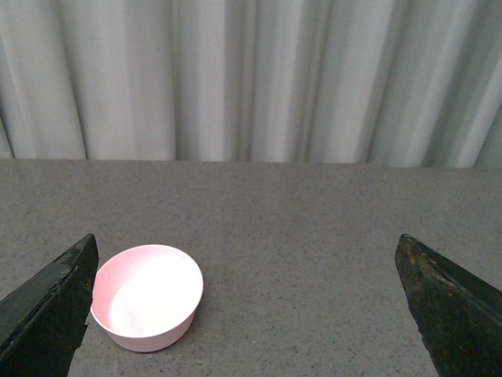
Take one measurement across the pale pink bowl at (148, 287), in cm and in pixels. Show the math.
Actual span: about 12.3 cm
Edge pixels: (127, 349), (162, 245)
Apparent span = sqrt((162 - 127)^2 + (349 - 245)^2) = 110 px
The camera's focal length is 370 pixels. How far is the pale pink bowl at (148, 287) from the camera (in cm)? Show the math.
Distance from the camera = focal length * actual span / apparent span = 370 * 12.3 / 110 = 41.4 cm
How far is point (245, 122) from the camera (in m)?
0.706
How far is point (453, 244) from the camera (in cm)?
51.3
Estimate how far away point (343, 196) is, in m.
0.610
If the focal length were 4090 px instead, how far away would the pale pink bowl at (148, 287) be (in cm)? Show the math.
Distance from the camera = focal length * actual span / apparent span = 4090 * 12.3 / 110 = 457.3 cm
